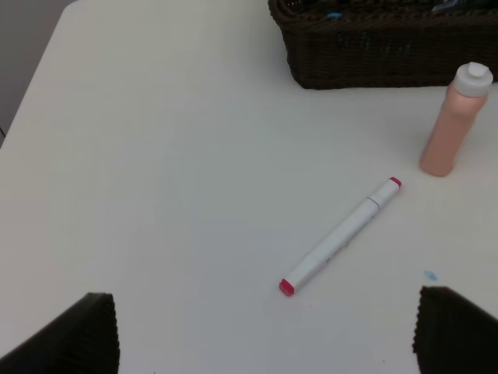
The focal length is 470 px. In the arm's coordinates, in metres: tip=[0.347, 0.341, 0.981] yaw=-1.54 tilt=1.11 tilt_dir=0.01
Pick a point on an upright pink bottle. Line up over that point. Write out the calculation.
Upright pink bottle: at (453, 125)
Spot straight below the gripper: below the image
Offset right in the image: about 0.180 m
Offset up in the image: about 0.255 m
Image right, in the arm's axes = (cos(yaw), sin(yaw)) = (cos(-1.54), sin(-1.54)) = (0.031, -1.000)
Image up, in the arm's axes = (-sin(yaw), cos(yaw)) = (1.000, 0.031)
Move = offset right * image right + offset up * image up = 0.180 * (0.031, -1.000) + 0.255 * (1.000, 0.031) = (0.261, -0.172) m
New position = tip + move = (0.347, 0.341) + (0.261, -0.172) = (0.608, 0.169) m
Length of the move = sqrt(0.261^2 + (-0.172)^2) = 0.313 m
Lined up already (within 0.02 m)? 0.313 >= 0.02, so no
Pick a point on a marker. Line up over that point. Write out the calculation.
Marker: at (340, 236)
Spot straight below the gripper: below the image
Offset right in the image: about 0.083 m
Offset up in the image: about 0.182 m
Image right, in the arm's axes = (cos(yaw), sin(yaw)) = (cos(-1.54), sin(-1.54)) = (0.031, -1.000)
Image up, in the arm's axes = (-sin(yaw), cos(yaw)) = (1.000, 0.031)
Move = offset right * image right + offset up * image up = 0.083 * (0.031, -1.000) + 0.182 * (1.000, 0.031) = (0.185, -0.077) m
New position = tip + move = (0.347, 0.341) + (0.185, -0.077) = (0.532, 0.264) m
Length of the move = sqrt(0.185^2 + (-0.077)^2) = 0.200 m
Lined up already (within 0.02 m)? 0.200 >= 0.02, so no
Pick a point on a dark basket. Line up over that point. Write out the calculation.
Dark basket: at (373, 54)
Spot straight below the gripper: below the image
Offset right in the image: about 0.129 m
Offset up in the image: about 0.361 m
Image right, in the arm's axes = (cos(yaw), sin(yaw)) = (cos(-1.54), sin(-1.54)) = (0.031, -1.000)
Image up, in the arm's axes = (-sin(yaw), cos(yaw)) = (1.000, 0.031)
Move = offset right * image right + offset up * image up = 0.129 * (0.031, -1.000) + 0.361 * (1.000, 0.031) = (0.365, -0.118) m
New position = tip + move = (0.347, 0.341) + (0.365, -0.118) = (0.712, 0.223) m
Length of the move = sqrt(0.365^2 + (-0.118)^2) = 0.384 m
Lined up already (within 0.02 m)? 0.384 >= 0.02, so no
